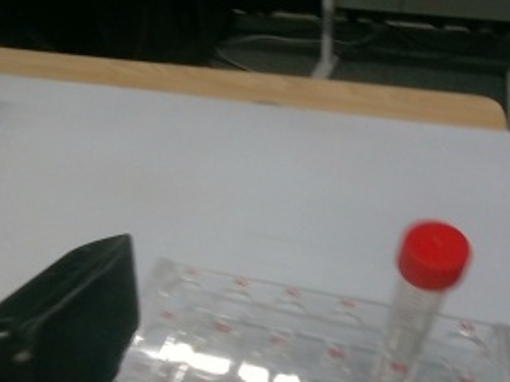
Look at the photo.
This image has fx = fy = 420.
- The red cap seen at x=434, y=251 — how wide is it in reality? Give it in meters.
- 0.018m.
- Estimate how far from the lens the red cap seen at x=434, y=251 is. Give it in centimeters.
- 12.2cm.
